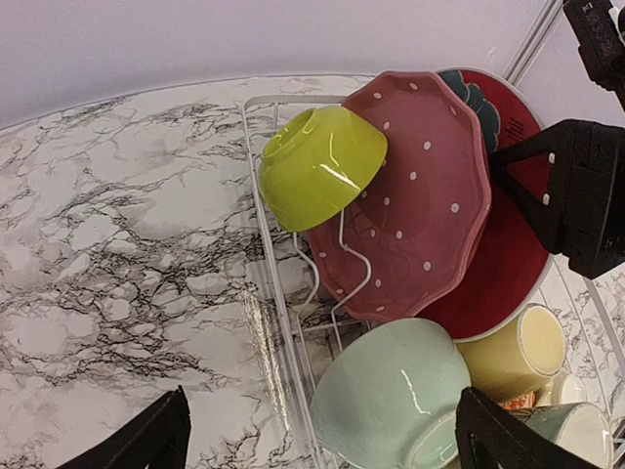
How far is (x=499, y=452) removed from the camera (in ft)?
0.208

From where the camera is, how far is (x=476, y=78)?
0.194m

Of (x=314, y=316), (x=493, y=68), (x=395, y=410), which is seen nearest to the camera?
(x=395, y=410)

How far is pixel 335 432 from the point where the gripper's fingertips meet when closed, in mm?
110

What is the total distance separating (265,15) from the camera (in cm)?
41.2

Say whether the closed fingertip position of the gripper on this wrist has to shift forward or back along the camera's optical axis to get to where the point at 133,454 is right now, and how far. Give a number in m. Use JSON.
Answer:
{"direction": "back", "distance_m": 0.033}

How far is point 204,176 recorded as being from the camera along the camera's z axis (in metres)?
0.360

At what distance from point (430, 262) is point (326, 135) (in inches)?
4.35

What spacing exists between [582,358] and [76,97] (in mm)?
840

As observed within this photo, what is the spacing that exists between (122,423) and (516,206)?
1.093ft

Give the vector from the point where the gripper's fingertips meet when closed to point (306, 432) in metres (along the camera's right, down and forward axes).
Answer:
(-0.012, 0.108, 0.153)

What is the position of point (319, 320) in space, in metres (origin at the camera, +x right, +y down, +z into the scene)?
(0.001, 0.074, 0.301)

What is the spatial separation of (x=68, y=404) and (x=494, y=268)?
1.184ft

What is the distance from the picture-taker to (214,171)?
14.43 inches

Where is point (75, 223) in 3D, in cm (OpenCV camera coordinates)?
(-26.8, -2.0, 29.6)

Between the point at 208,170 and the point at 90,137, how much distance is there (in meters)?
0.191

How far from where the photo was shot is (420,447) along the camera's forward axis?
6.02 inches

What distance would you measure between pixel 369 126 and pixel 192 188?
0.214 metres

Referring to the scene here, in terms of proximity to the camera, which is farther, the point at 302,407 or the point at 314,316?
the point at 314,316

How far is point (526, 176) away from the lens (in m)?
0.177

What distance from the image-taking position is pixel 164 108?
1.338 ft

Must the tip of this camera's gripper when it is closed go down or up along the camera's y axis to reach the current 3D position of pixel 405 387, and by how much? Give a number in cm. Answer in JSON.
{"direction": "down", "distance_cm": 3.2}

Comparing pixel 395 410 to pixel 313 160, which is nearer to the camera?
pixel 395 410

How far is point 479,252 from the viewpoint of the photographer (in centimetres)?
21.0

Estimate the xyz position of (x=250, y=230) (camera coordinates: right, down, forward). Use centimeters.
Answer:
(-7.0, -1.1, 33.6)

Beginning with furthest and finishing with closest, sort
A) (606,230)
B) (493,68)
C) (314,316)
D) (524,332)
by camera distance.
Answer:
(493,68), (314,316), (524,332), (606,230)

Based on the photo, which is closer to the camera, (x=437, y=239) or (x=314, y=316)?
(x=437, y=239)
